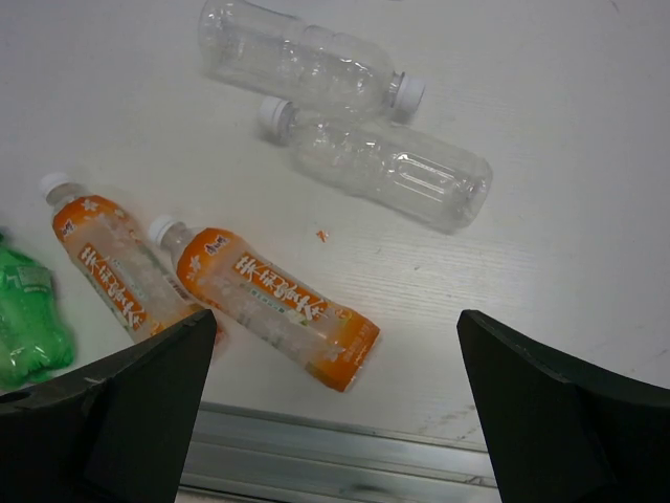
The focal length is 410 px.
the green bottle lateral displacement from the fingertips (inches) = left 10.0
jaw tips to the green bottle forward along the gripper's pointing direction (inches) = 3.8
